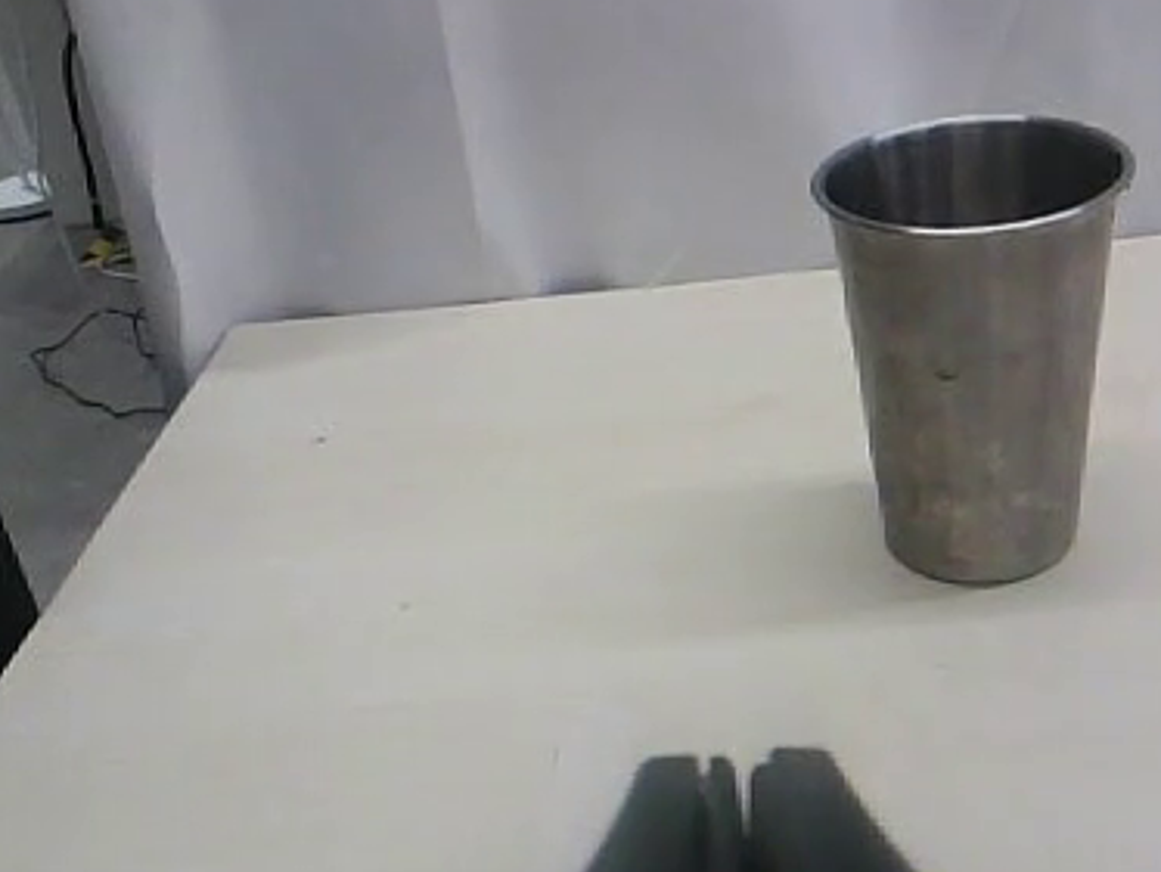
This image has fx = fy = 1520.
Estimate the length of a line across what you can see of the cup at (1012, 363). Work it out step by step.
Actual size ≈ 13.9 cm
Edges: (960, 119), (1055, 562)
Size in the image = sqrt((1055 - 960)^2 + (562 - 119)^2) = 453 px
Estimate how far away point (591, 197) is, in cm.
68.3
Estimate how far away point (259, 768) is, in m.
0.429
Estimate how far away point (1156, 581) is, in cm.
45.9
